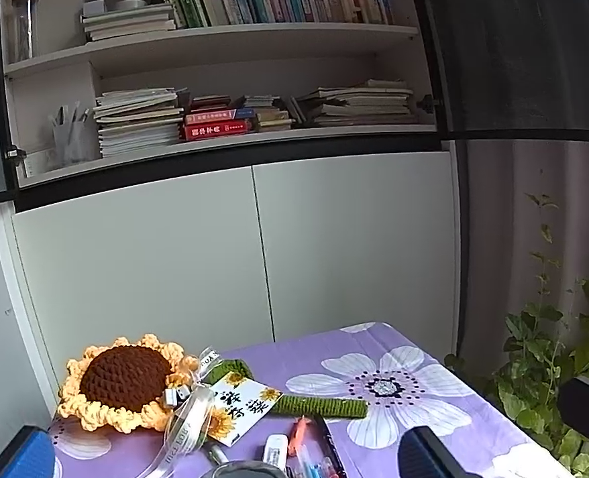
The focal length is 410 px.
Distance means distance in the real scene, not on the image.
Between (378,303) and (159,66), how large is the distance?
85.5cm

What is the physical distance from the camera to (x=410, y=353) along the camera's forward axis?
61.9cm

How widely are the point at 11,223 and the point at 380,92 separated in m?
0.954

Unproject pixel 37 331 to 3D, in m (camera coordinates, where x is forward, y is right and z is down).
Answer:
(0.754, -0.559, 0.186)

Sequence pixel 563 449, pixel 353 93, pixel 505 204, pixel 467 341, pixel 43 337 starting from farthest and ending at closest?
pixel 467 341
pixel 353 93
pixel 505 204
pixel 43 337
pixel 563 449

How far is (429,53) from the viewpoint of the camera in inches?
37.93

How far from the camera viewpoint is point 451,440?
40.8cm

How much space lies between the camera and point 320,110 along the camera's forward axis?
1037mm

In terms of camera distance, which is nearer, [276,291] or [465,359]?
[276,291]

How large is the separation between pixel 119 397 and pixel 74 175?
0.516 m

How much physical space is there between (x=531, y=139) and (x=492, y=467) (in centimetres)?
66.8

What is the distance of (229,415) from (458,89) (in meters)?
0.918

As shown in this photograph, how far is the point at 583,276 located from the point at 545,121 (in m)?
0.326

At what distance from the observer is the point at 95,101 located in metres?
0.821

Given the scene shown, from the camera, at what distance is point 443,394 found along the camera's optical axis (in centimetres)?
50.3

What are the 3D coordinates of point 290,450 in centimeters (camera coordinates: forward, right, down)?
(40.9, 0.0, 23.0)

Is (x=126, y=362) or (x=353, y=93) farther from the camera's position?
(x=353, y=93)

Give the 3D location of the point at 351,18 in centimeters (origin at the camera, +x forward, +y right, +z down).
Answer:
(103.6, 17.9, -62.5)

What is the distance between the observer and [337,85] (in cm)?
123.3

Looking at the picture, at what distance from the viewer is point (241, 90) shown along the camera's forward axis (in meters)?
1.149

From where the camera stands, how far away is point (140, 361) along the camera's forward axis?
50.7cm

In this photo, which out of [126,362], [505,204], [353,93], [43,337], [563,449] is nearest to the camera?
[126,362]

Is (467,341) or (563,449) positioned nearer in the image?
(563,449)
